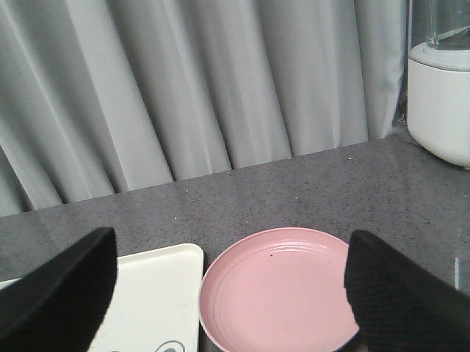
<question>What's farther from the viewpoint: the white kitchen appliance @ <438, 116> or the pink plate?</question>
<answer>The white kitchen appliance is the more distant one.</answer>
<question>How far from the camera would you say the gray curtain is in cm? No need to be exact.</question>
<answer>69 centimeters.</answer>
